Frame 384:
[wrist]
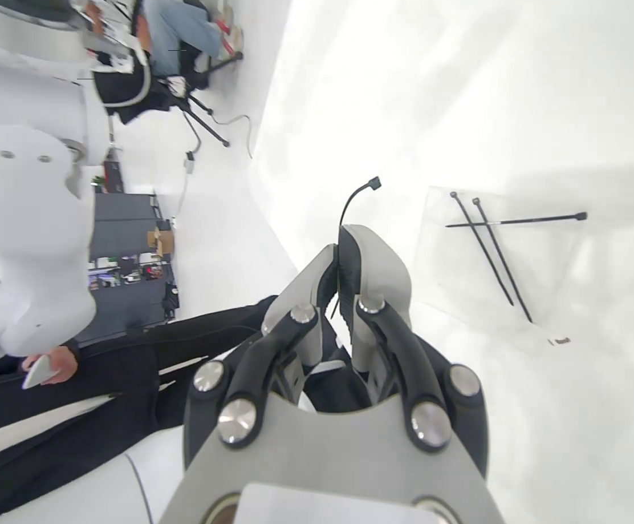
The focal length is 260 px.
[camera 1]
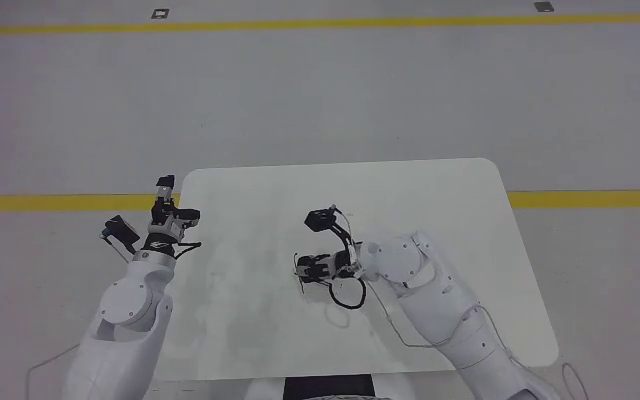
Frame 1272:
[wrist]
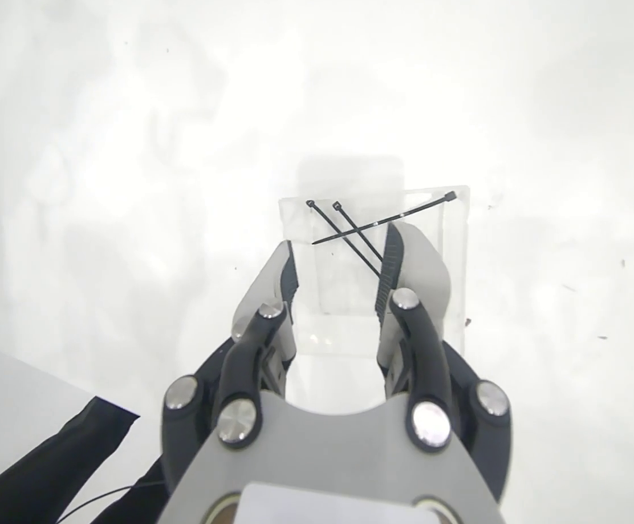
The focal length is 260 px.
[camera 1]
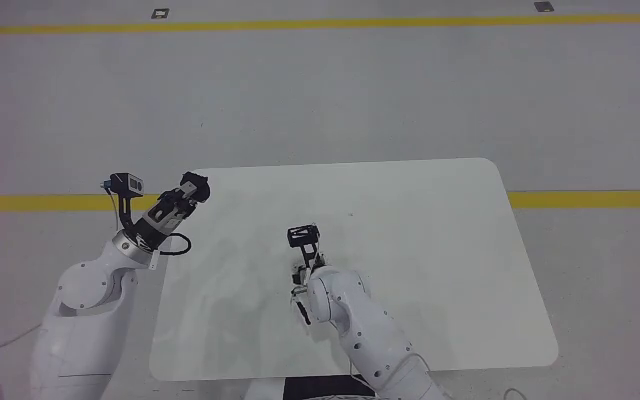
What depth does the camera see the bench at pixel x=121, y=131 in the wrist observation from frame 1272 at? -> 19.8 cm
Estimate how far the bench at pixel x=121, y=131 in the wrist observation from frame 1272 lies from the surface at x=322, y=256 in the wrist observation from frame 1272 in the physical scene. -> 18.1 cm
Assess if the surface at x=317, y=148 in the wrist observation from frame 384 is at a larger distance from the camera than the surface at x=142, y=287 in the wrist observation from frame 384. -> No
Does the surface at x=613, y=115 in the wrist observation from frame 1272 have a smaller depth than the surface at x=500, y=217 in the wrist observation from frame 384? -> Yes
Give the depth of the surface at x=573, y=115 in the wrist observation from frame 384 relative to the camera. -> 13.6 cm
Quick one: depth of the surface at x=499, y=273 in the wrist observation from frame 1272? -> 14.9 cm
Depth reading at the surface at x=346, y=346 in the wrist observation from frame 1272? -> 19.5 cm
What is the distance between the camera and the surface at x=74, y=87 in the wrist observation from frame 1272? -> 19.9 cm
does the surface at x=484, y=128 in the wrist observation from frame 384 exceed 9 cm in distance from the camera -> Yes
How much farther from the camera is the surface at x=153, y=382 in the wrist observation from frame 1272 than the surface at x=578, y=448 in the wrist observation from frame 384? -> 9.7 cm
